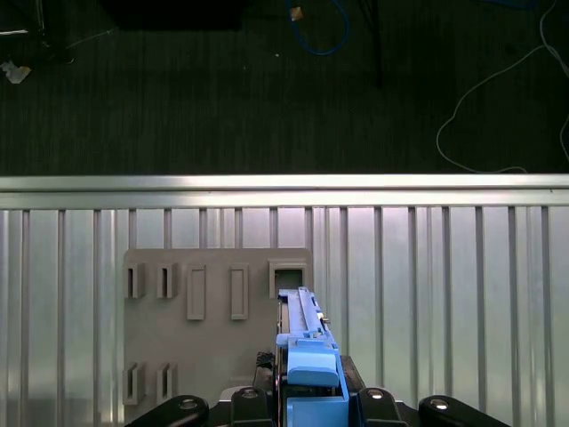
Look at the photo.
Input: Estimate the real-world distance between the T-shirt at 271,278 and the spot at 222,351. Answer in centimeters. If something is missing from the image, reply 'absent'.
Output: absent
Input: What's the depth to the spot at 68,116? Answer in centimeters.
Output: ~118.9 cm
